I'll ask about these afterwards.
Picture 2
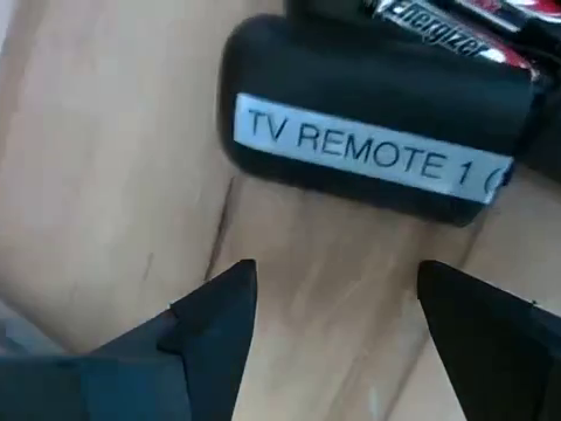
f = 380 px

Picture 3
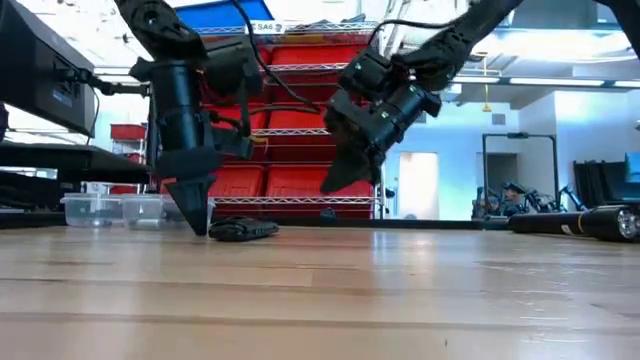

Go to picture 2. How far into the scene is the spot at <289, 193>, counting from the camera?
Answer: approximately 103mm
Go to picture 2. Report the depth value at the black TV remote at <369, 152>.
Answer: approximately 81mm
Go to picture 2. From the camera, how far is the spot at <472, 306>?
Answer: approximately 76mm
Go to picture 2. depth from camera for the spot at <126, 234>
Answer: approximately 114mm
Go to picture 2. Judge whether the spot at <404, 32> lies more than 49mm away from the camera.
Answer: yes
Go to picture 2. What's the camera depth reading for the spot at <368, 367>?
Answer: approximately 108mm
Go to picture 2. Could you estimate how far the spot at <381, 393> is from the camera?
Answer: approximately 108mm
